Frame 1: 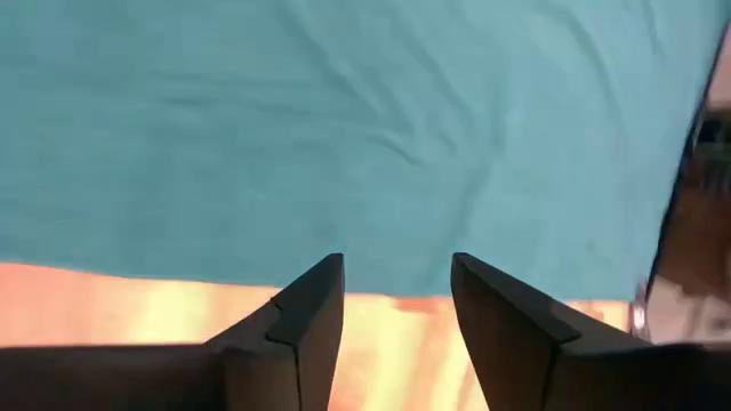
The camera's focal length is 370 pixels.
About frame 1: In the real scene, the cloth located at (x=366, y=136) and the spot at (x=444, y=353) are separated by 21.3 cm, point to point.
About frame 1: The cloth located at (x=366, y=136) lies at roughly 28.7 cm from the camera.
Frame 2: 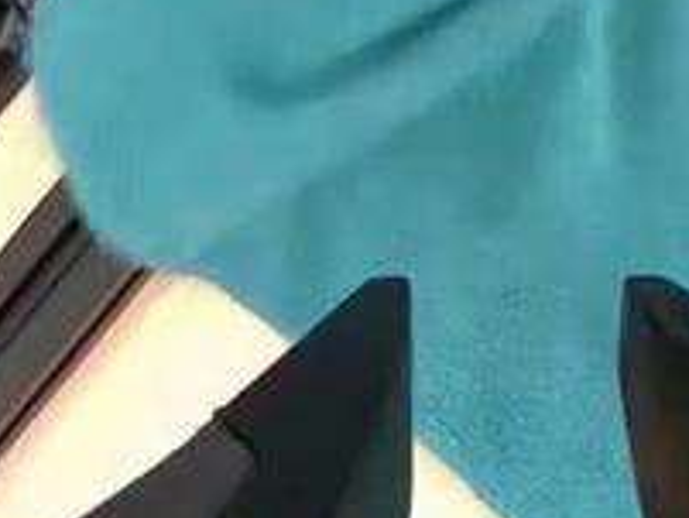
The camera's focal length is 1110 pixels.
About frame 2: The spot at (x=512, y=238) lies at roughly 21.5 cm from the camera.
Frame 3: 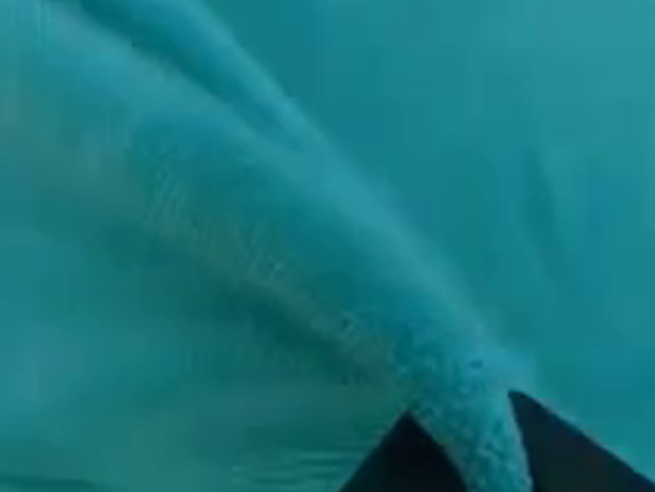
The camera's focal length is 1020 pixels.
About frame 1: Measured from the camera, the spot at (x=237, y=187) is 26.2 cm away.
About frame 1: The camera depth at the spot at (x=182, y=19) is 23.5 cm.
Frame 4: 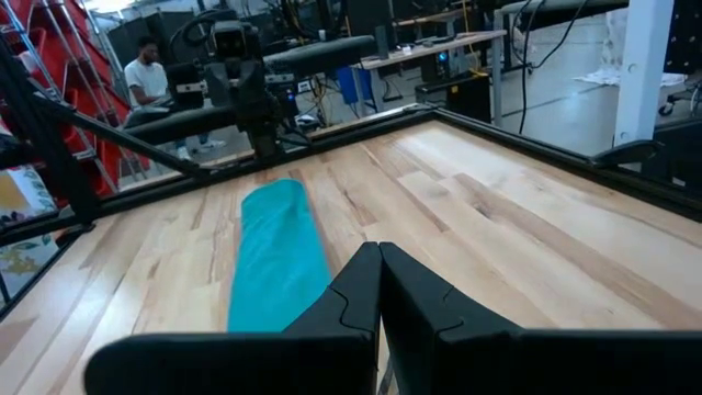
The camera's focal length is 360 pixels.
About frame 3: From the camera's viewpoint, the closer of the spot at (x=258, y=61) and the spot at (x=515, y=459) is the spot at (x=515, y=459).
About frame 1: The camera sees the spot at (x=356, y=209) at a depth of 29.4 cm.
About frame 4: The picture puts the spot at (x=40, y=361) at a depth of 35.1 cm.
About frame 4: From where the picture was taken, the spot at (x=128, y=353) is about 3.4 cm away.
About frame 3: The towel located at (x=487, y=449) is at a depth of 8.9 cm.
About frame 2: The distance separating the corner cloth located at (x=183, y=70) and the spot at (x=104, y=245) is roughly 3.8 cm.
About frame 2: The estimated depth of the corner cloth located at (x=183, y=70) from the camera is 21.5 cm.
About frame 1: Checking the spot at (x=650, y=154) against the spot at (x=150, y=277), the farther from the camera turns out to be the spot at (x=650, y=154).
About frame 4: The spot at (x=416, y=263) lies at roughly 8.7 cm from the camera.
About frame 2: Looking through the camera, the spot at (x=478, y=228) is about 21.6 cm away.
